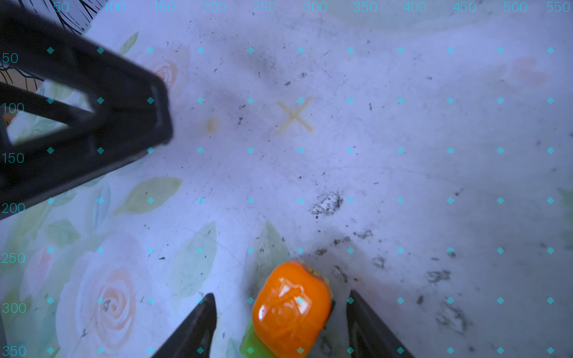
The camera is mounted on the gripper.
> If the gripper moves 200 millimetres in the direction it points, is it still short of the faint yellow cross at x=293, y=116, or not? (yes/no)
No.
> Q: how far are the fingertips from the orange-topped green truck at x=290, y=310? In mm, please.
26 millimetres.
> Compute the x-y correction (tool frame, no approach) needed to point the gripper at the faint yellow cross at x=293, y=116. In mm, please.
Right by 10 millimetres; up by 68 millimetres.
